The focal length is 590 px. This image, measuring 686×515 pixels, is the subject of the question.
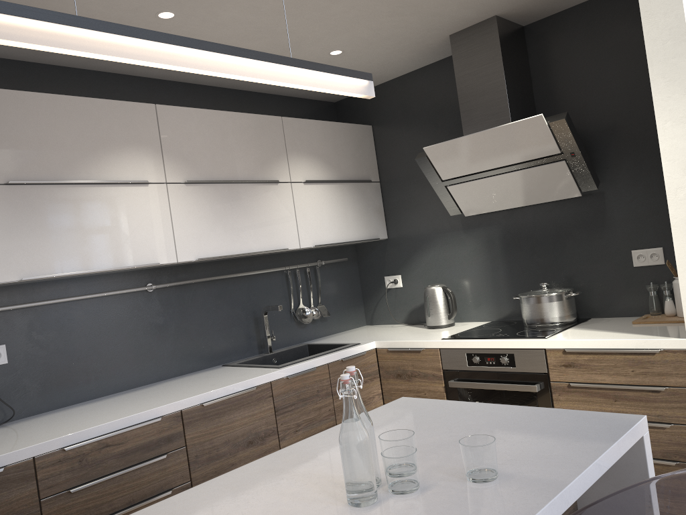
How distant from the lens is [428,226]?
3.89 metres

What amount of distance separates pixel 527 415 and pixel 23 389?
2208mm

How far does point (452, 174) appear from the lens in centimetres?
341

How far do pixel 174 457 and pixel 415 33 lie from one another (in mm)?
2425

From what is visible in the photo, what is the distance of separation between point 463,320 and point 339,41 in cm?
184

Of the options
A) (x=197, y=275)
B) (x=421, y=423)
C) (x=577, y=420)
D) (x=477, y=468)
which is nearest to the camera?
(x=477, y=468)

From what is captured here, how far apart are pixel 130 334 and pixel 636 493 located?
8.00 feet

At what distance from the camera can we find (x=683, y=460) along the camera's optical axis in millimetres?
2409

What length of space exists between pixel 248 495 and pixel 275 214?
2213 mm

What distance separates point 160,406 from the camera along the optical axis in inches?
98.4

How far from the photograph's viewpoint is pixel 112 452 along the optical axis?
234cm

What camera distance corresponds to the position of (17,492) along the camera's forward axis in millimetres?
2083

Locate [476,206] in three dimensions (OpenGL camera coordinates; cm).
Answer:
(79, 30, -351)

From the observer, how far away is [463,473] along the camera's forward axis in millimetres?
1312

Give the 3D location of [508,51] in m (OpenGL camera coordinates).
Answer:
(0.88, 1.09, -3.15)

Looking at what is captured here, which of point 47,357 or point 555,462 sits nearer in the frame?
point 555,462

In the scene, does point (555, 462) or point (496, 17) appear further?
point (496, 17)

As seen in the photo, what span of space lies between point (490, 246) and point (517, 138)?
30.5 inches

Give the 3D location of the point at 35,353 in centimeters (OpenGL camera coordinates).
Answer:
(-141, -44, -273)

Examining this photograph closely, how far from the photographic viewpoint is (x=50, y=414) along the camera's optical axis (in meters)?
2.68

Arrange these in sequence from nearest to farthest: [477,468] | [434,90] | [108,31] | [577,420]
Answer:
[108,31]
[477,468]
[577,420]
[434,90]

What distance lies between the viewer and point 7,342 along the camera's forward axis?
265 cm

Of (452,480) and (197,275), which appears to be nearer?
(452,480)
